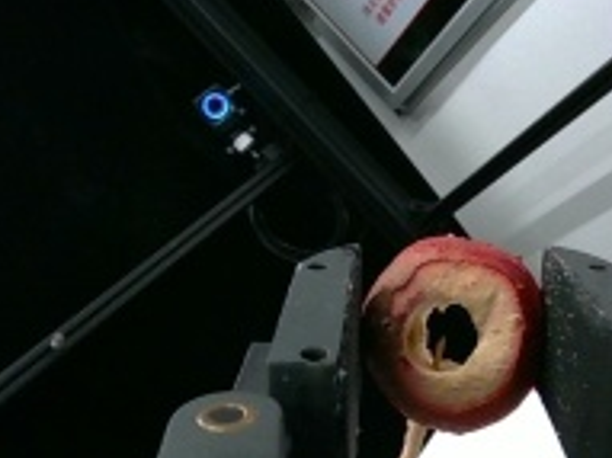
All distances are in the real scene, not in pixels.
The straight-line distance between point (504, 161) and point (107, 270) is 0.81 m.
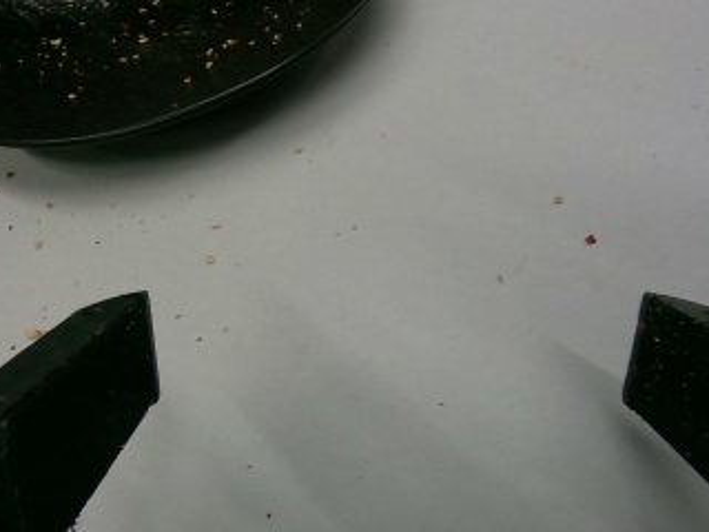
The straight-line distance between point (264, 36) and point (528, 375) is 0.16 m.
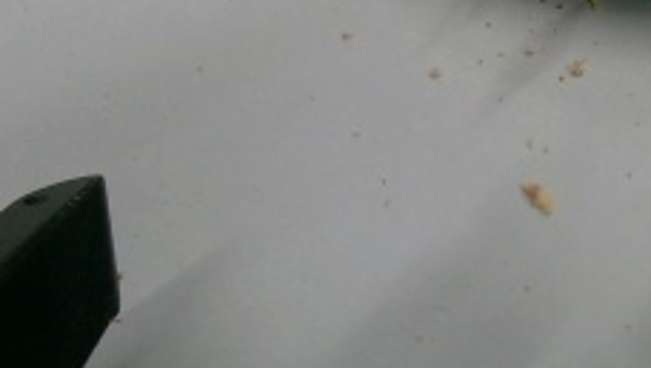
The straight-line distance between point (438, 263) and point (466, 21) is 0.07 m.
